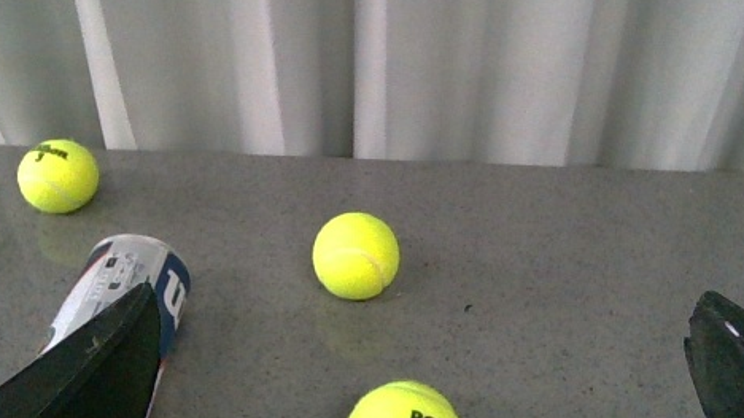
(1) left shift needed to align gripper with the can at (123, 263)? True or false?
Solution: true
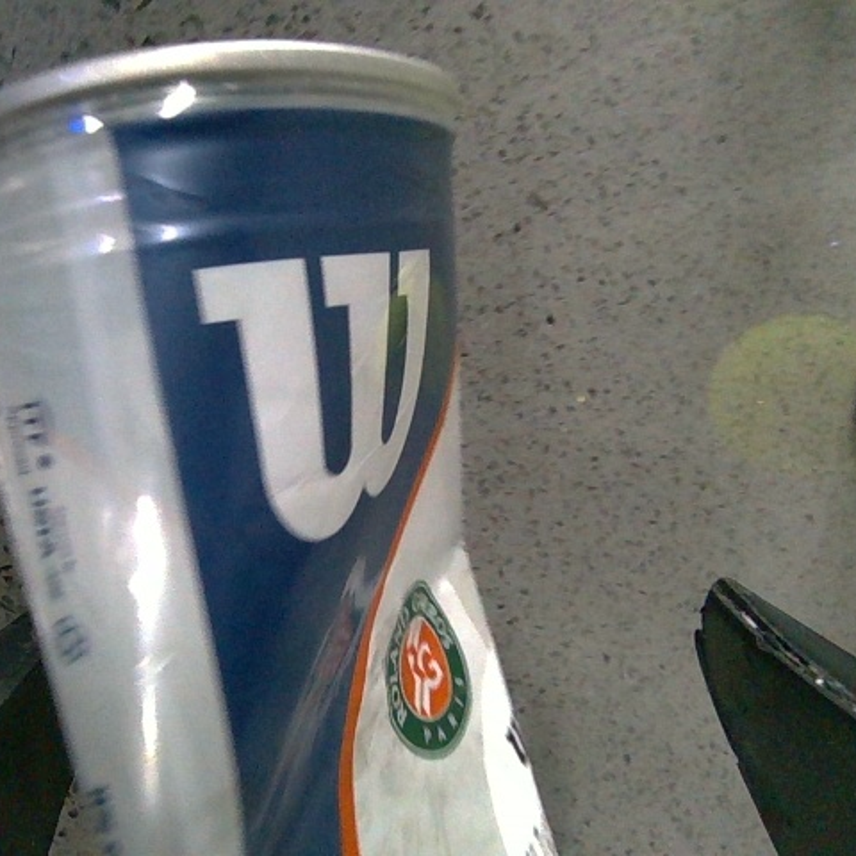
(2) left shift needed to align gripper with the can at (188, 241)? True or false?
Solution: true
